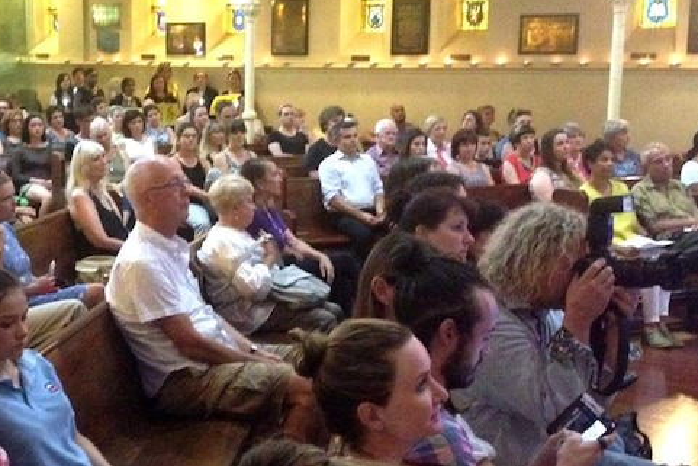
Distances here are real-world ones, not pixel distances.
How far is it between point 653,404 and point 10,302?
3766mm

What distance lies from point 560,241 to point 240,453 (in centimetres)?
123

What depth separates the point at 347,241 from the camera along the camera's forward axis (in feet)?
23.9

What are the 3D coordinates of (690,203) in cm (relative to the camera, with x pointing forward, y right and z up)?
(722, 231, 20)

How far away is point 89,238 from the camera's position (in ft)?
18.6

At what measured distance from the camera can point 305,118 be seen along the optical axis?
14.1 m

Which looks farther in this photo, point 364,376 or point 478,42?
point 478,42

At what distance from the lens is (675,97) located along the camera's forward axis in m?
11.9

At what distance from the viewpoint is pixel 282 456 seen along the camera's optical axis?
59.4 inches

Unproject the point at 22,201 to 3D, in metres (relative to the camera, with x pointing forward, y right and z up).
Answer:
(7.86, -2.56, 0.25)

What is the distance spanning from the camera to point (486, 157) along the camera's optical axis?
10.1 m

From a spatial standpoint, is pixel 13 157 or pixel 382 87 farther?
pixel 382 87

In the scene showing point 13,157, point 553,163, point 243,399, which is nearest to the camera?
point 243,399

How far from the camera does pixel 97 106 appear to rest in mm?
12612

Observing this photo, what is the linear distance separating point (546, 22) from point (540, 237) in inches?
401

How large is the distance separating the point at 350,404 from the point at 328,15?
41.0 feet

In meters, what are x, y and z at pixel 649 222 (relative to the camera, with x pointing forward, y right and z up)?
(7.04, 1.99, 0.07)

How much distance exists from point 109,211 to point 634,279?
358cm

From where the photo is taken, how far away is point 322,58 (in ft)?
46.6

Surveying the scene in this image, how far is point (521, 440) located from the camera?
2.78 meters

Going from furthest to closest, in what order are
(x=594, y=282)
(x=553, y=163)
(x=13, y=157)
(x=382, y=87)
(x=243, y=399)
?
(x=382, y=87)
(x=13, y=157)
(x=553, y=163)
(x=243, y=399)
(x=594, y=282)

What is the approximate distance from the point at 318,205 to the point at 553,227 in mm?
4520

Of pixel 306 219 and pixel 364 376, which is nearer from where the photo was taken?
pixel 364 376
